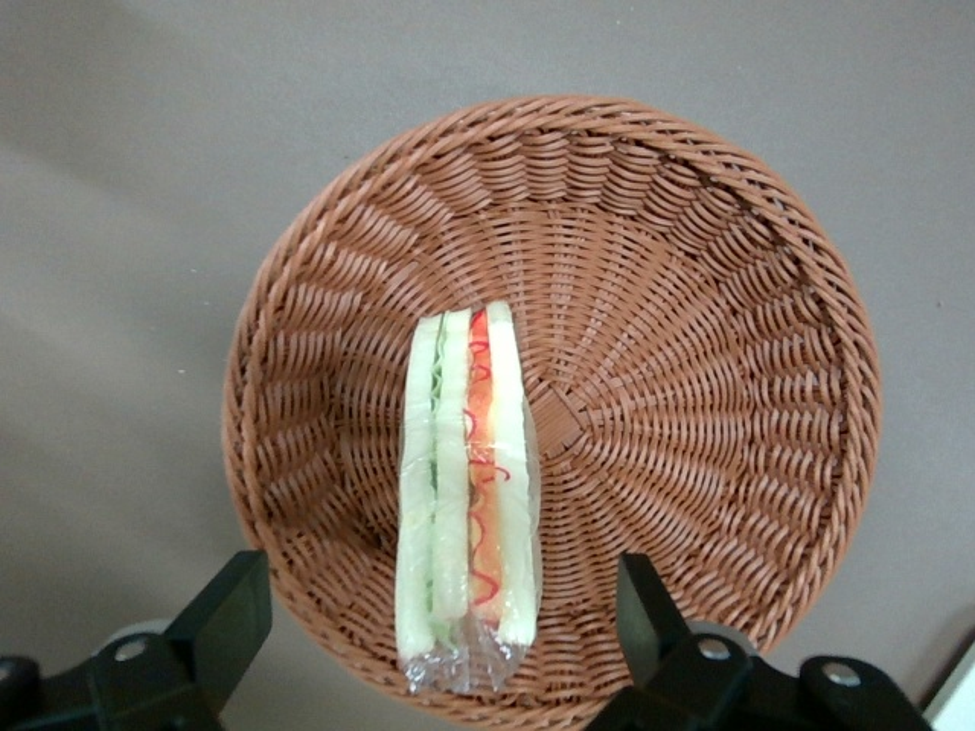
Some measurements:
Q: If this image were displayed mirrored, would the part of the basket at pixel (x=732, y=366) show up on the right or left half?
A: Left
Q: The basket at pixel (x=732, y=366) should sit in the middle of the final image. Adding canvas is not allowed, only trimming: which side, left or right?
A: Left
